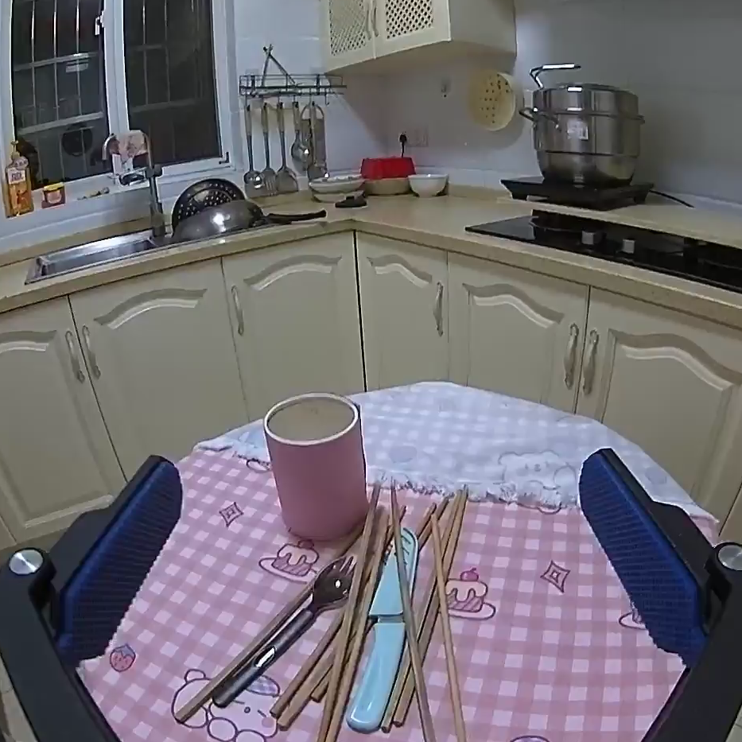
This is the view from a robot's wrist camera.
Operator: Tell me: the dark-handled fork or the light blue knife, which is nearer the camera?
Robot: the light blue knife
Operator: Does the pink cup fit in 3 centimeters of space side to side? True or false?
Robot: false
Operator: Depth reading at the pink checked cloth?
Robot: approx. 24.9 centimeters
